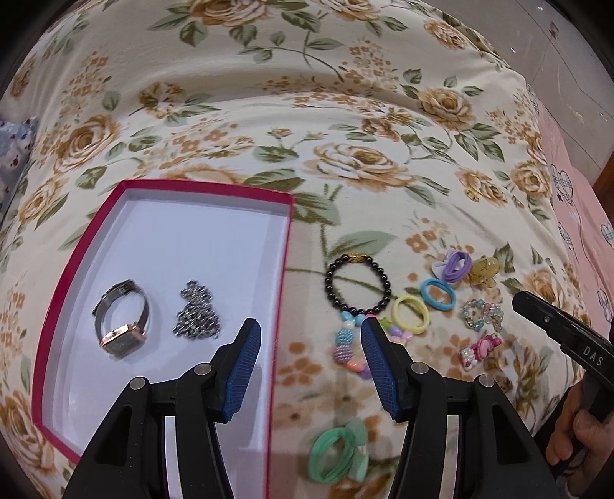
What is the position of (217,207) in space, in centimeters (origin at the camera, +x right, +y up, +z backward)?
(-10.1, 5.9, -23.7)

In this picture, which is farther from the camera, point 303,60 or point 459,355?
point 303,60

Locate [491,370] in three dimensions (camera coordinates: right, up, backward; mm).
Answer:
(179, -107, -165)

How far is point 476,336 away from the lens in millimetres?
190

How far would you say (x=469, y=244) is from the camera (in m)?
0.266

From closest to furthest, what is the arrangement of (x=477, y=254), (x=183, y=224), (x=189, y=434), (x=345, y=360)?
(x=189, y=434)
(x=345, y=360)
(x=183, y=224)
(x=477, y=254)

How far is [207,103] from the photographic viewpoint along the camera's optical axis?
36.2cm

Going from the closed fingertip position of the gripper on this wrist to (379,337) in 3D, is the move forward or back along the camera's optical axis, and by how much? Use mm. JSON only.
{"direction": "back", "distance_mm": 34}

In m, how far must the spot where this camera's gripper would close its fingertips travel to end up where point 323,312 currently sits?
0.064

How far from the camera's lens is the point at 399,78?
0.415 meters

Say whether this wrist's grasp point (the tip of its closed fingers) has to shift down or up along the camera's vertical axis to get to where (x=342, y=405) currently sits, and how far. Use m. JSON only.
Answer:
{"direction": "down", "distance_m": 0.069}

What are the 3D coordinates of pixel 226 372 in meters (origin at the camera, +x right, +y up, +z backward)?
(-0.030, -0.039, -0.075)

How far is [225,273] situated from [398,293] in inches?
6.30

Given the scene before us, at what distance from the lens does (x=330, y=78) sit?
1.294ft

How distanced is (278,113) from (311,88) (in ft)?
0.411

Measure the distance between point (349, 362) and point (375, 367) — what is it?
80 millimetres

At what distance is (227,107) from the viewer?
1.193 ft

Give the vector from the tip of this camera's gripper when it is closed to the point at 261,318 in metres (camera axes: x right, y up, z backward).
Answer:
(-0.039, -0.010, -0.053)

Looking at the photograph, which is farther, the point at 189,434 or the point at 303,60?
the point at 303,60

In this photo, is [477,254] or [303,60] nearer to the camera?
[477,254]

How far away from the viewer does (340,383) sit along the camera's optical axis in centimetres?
15.8

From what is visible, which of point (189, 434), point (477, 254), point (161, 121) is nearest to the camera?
point (189, 434)

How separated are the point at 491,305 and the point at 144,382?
0.309 m

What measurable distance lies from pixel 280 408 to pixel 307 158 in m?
0.299

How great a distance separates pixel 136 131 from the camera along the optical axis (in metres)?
0.304

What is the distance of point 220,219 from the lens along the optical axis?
0.230 meters

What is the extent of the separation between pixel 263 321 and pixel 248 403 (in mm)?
67
